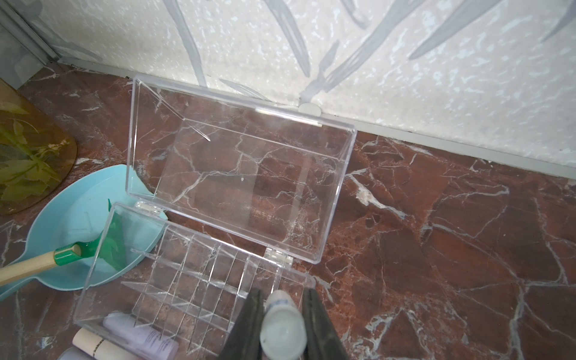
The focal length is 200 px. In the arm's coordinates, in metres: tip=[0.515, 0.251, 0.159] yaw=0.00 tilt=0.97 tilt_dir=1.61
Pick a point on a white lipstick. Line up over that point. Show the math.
White lipstick: at (282, 330)
Where the gripper would land: (282, 296)
Gap right in the image ~ 0.001 m
Gap up in the image ~ -0.011 m
Image right, in the arm's axes = (cos(yaw), sin(yaw)) = (cos(0.00), sin(0.00)) = (1.000, 0.000)
Image up, in the arm's axes = (-sin(yaw), cos(yaw)) = (0.000, 1.000)
Move = gap right * image right + gap up * image up = 0.001 * (1.000, 0.000) + (-0.011) * (0.000, 1.000) = (0.001, -0.011) m
Target = tip + move = (0.515, 0.251) + (0.001, -0.011) = (0.516, 0.240) m
Distance to move = sqrt(0.001**2 + (-0.011)**2) = 0.011 m
Already lined up (within 0.02 m)? 0.011 < 0.02, so yes
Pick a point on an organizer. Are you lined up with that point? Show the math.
Organizer: at (99, 249)
Where the gripper would land: (282, 296)
Gap right in the image ~ -0.219 m
Gap up in the image ~ 0.046 m
Image right, in the arm's axes = (cos(yaw), sin(yaw)) = (cos(0.00), sin(0.00)) = (1.000, 0.000)
Image up, in the arm's axes = (-sin(yaw), cos(yaw)) = (0.000, 1.000)
Move = gap right * image right + gap up * image up = -0.219 * (1.000, 0.000) + 0.046 * (0.000, 1.000) = (-0.219, 0.046) m
Target = tip + move = (0.515, 0.251) + (-0.219, 0.046) = (0.296, 0.297) m
Distance to move = sqrt((-0.219)**2 + 0.046**2) = 0.224 m
Lined up (within 0.02 m)? 0.224 >= 0.02, so no
